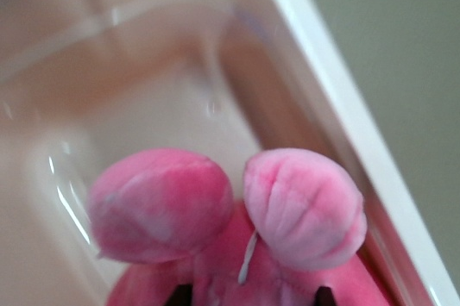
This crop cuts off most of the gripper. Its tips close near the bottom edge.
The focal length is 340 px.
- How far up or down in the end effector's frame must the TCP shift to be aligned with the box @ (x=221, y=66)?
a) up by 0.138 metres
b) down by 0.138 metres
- a
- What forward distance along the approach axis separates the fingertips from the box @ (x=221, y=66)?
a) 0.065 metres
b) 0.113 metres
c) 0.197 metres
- b
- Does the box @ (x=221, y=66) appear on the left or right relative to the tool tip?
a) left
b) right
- a
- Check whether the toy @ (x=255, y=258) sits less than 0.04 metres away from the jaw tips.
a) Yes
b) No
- a
